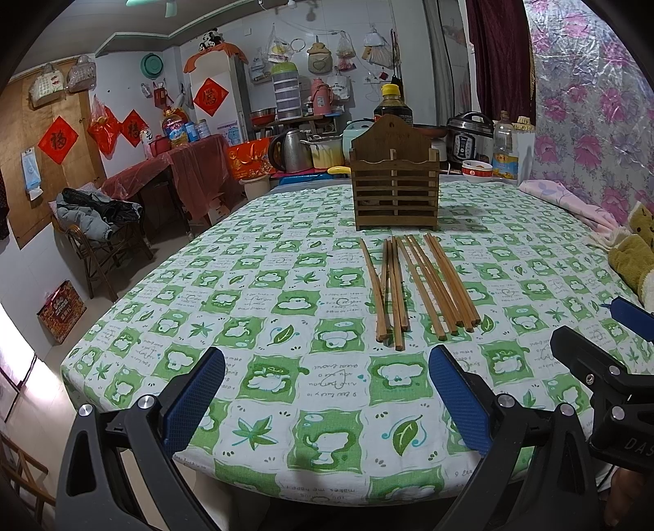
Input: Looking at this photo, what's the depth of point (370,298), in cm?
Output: 25.4 cm
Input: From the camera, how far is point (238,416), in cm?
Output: 14.6 cm
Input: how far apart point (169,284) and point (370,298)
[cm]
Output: 28.1 cm
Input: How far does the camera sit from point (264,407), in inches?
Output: 6.0 in
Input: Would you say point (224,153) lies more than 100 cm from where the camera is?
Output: yes
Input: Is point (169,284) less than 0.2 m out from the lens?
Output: no
